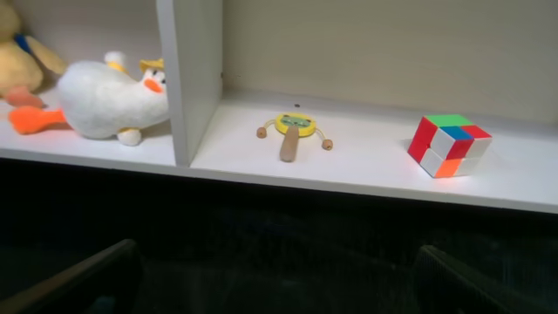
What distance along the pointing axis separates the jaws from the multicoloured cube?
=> Close to 17.8 centimetres.
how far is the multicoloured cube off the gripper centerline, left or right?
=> That's 16.3 centimetres to the right.
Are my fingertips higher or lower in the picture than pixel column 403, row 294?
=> The fingertips are higher in the picture.
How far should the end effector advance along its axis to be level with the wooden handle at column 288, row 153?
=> Still 19.2 centimetres.
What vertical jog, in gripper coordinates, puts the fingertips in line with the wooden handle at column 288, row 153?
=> Move the gripper 6.2 centimetres down.
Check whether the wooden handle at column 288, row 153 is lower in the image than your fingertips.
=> No.
